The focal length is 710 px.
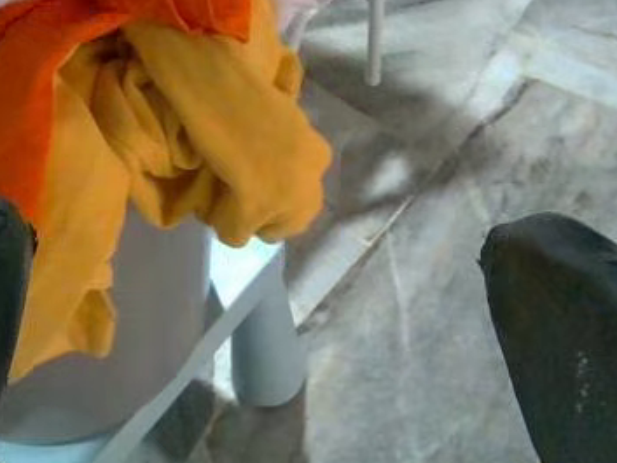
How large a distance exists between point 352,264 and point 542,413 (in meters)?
0.872

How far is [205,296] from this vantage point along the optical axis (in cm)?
53.3

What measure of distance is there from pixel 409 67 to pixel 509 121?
7.39 inches

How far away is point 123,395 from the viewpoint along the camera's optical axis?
1.582ft

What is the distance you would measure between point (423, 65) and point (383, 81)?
0.082 m

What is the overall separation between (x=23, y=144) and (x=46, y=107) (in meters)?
0.014

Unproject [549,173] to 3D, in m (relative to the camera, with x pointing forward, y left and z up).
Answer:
(1.085, -0.349, 0.083)

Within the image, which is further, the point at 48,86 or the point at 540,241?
the point at 48,86

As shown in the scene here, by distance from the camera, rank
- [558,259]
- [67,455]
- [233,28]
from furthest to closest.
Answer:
[67,455] > [233,28] > [558,259]

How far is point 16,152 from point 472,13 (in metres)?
1.210

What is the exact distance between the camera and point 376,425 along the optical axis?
0.827m

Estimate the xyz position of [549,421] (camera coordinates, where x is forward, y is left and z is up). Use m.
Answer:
(0.088, -0.028, -0.023)

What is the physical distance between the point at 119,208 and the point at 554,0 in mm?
1269

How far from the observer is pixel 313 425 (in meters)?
0.822

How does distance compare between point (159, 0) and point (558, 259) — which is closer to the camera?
point (558, 259)

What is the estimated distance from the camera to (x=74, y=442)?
19.48 inches

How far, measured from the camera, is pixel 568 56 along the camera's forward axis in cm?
124.7

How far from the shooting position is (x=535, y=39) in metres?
1.269

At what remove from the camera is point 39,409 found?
450 mm

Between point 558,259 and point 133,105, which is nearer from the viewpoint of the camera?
point 558,259

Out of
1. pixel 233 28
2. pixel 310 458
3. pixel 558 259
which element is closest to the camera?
pixel 558 259

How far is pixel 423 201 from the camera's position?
3.406 ft

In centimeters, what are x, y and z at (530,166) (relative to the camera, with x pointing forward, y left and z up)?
(109.0, -32.3, 9.4)
